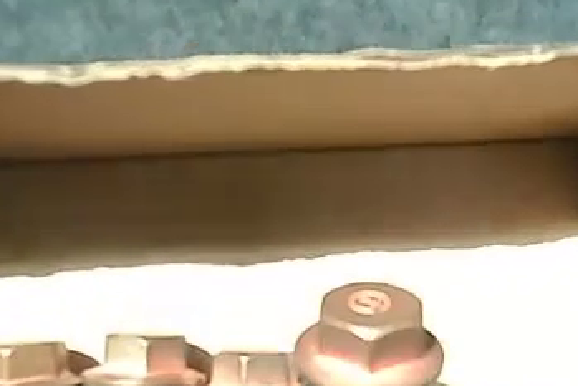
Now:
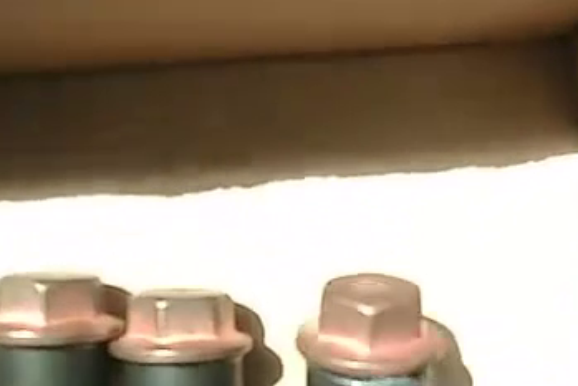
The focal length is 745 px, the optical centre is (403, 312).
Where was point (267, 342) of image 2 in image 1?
out of view
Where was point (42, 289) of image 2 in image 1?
[144, 343]
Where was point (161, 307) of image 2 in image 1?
[244, 361]
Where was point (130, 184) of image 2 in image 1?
[209, 256]
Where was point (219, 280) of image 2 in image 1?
[282, 339]
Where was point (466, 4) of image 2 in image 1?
[500, 118]
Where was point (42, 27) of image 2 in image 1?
[159, 133]
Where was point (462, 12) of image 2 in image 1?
[496, 123]
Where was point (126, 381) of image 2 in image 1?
out of view
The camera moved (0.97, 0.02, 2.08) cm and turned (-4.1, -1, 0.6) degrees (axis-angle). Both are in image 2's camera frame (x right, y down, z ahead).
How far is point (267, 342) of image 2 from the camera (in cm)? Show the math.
Match in image 1: out of view, so can't triangulate
Depth by eye ≈ 12.7 cm
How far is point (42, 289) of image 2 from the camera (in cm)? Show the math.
Match in image 1: (144, 343)
Lens distortion: small
Without the rotation = (144, 343) rotated by (4.1, 1, -0.6) degrees = (159, 292)
Disparity in x = 159 - 42 = 117 px
Pixels from centre = 159 - 403 = -244 px
Depth = (focal length × move right - pixels from centre × move ahead) / disparity = (745 × 0.97 - (-244) × 2.08) / 117 = (722.65 - (-507.52)) / 117 = 1230.17 / 117 = 10.5 cm
